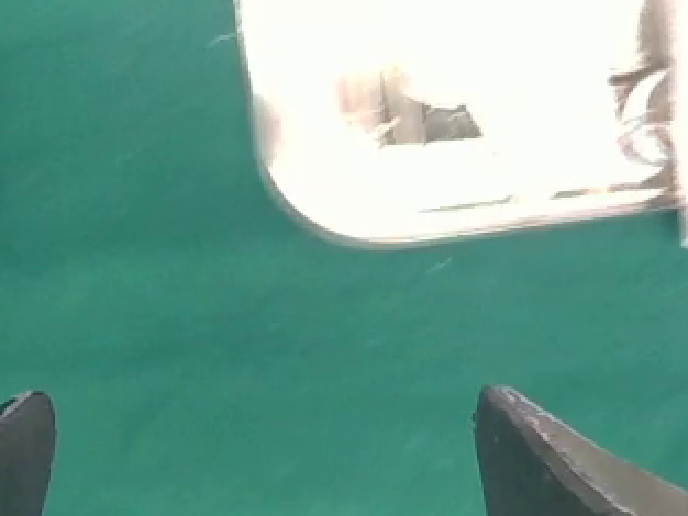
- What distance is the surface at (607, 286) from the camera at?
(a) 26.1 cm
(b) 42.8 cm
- a
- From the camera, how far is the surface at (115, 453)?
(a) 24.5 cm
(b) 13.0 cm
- a
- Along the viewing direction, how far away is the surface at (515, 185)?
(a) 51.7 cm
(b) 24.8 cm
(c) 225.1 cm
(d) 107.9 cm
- b
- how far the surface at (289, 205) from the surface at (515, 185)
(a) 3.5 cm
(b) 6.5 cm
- b
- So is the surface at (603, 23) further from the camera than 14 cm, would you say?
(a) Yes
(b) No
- a
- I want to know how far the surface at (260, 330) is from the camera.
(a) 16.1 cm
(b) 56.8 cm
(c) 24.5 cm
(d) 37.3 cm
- c
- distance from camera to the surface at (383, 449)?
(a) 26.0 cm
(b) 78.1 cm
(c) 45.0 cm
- a
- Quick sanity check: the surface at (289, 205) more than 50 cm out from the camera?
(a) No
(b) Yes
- a
